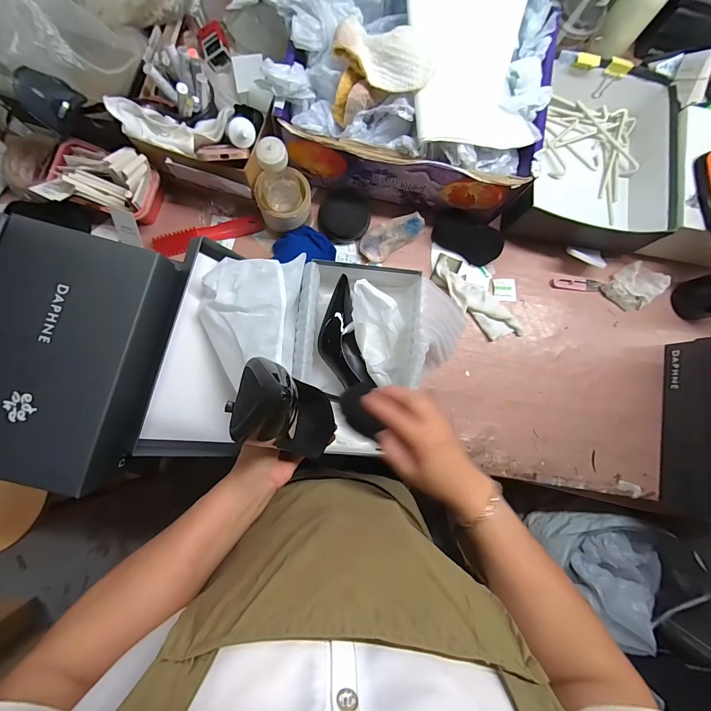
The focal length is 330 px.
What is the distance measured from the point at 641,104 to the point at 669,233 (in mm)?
285

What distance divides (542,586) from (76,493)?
50.2 centimetres

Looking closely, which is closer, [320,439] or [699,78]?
[320,439]

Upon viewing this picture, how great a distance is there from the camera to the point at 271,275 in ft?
1.57

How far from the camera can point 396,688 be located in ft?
0.63

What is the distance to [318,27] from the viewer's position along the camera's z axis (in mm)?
462

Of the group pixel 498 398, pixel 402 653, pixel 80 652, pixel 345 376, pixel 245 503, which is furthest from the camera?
pixel 498 398

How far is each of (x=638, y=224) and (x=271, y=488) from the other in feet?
2.56

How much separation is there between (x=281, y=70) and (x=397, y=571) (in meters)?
0.61

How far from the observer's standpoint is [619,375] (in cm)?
63.5

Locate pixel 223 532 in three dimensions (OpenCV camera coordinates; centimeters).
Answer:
(-13.0, 17.5, 33.1)

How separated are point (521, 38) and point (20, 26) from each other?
680 millimetres

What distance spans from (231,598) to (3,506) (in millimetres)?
683

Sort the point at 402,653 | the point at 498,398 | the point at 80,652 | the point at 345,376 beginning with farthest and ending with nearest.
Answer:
the point at 498,398, the point at 345,376, the point at 80,652, the point at 402,653

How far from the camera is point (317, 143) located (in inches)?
19.56

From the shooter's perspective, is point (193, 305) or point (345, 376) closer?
point (193, 305)

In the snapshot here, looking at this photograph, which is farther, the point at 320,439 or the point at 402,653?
the point at 320,439

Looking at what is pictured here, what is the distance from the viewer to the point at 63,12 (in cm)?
41.0

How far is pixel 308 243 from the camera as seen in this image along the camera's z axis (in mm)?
585

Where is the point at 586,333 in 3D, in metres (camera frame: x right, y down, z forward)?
(0.440, -0.042, 0.637)

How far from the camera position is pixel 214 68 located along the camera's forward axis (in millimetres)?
572

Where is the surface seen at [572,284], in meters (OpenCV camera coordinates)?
(0.416, -0.135, 0.642)

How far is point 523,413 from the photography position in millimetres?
612
